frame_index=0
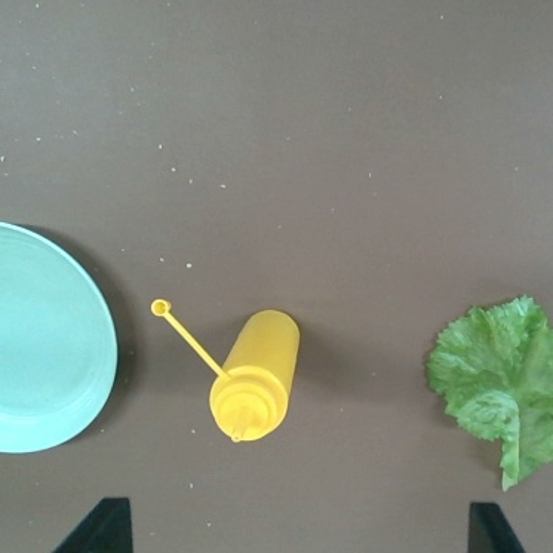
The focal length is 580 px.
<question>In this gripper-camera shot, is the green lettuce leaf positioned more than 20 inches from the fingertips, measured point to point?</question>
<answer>Nope</answer>
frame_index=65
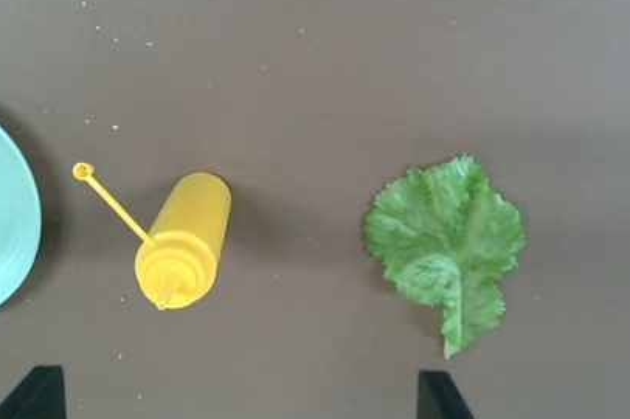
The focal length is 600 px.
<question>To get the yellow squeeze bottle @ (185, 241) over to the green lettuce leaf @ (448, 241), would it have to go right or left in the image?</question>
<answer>Right</answer>
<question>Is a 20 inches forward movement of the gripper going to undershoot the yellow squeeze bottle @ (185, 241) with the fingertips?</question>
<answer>Nope</answer>
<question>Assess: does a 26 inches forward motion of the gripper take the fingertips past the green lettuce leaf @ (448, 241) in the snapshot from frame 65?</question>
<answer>Yep</answer>
